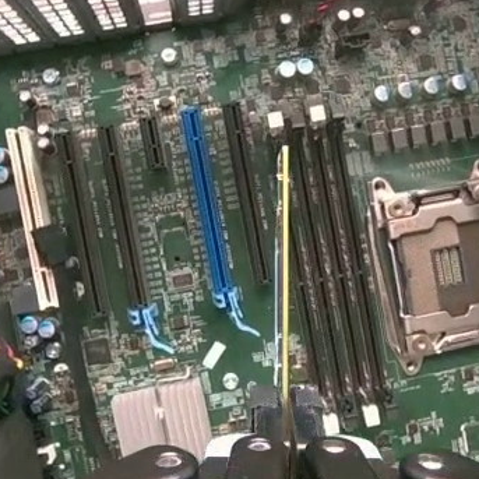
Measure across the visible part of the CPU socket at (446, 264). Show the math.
Real size ≈ 8.2 cm
Edge pixels: (432, 190), (462, 347)
Size in pixels = √((462 - 432)² + (347 - 190)²) = 160 px
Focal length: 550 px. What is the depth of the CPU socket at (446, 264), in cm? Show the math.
Depth = focal length × real size / size in pixels = 550 × 8.2 / 160 = 28.2 cm
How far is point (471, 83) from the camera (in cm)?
28.4
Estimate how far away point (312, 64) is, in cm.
27.1
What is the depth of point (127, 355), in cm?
27.2
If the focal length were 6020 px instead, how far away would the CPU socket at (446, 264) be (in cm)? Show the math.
Depth = focal length × real size / size in pixels = 6020 × 8.2 / 160 = 308.5 cm
